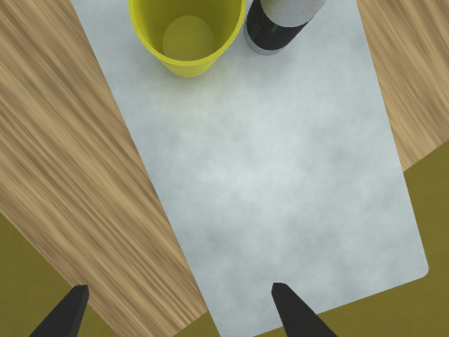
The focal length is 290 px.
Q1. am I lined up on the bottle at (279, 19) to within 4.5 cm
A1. No

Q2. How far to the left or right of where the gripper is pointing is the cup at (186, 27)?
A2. Best guess: 1.1 cm right.

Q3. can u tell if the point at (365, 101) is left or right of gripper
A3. right

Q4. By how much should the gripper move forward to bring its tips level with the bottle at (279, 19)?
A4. 15.5 cm forward.

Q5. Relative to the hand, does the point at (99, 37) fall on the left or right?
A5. Left, that's it.

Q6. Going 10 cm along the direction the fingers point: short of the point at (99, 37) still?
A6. Yes

